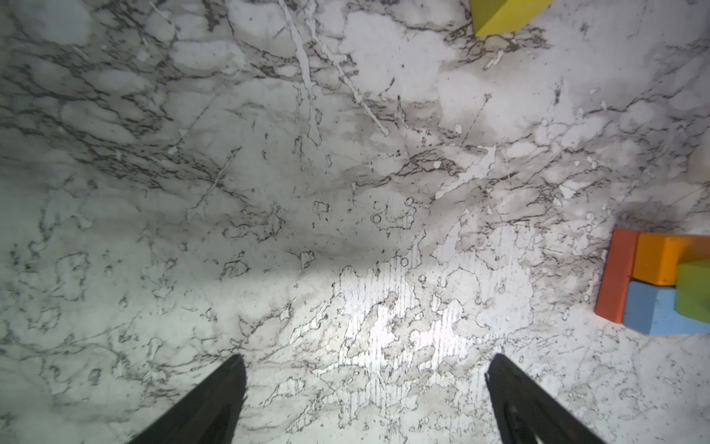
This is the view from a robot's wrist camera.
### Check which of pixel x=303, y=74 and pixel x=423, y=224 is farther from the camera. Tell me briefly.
Pixel x=423, y=224 is further away.

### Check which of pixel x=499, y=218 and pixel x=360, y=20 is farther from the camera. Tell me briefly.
Pixel x=499, y=218 is further away.

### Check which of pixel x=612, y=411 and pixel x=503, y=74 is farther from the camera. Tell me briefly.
Pixel x=612, y=411 is further away.

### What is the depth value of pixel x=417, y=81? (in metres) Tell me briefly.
Looks like 0.143 m.

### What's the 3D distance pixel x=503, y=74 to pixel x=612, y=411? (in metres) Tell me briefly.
It's about 0.254 m.

